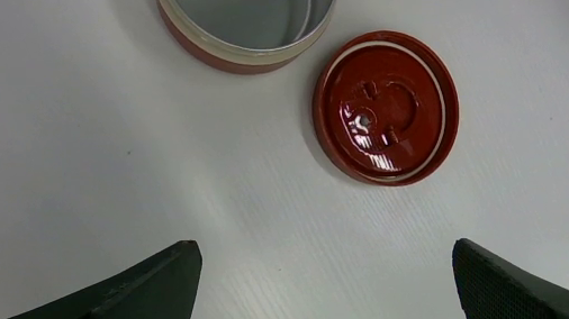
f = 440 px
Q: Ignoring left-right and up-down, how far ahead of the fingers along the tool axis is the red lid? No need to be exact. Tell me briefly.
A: About 20cm along the axis.
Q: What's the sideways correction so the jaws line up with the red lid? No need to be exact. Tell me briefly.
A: That's 5cm to the right.
